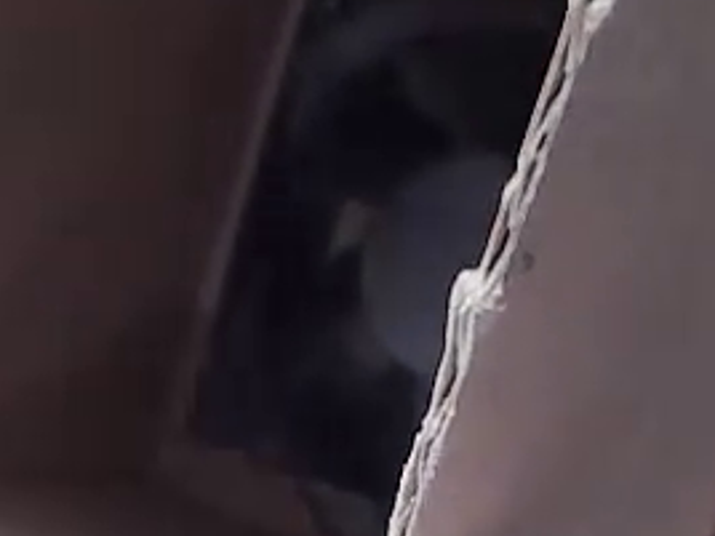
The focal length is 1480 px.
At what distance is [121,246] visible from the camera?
29.1 cm

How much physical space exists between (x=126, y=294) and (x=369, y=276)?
56 millimetres

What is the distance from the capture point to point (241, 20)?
30.1 centimetres

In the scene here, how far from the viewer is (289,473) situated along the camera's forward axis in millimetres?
284

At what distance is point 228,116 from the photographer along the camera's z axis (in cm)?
30.8

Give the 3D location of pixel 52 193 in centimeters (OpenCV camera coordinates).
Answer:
(-5.7, -1.4, 26.9)

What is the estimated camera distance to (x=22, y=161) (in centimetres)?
26.0

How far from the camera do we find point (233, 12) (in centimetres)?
29.8

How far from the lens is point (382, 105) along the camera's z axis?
27.4 centimetres

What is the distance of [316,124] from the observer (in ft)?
0.908

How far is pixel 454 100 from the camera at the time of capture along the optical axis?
0.875ft

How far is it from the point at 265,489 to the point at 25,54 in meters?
0.106

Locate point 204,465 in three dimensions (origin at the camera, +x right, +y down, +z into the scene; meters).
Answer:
(-0.033, 0.042, 0.311)

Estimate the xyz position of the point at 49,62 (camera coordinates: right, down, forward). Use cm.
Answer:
(-5.6, -3.8, 25.8)
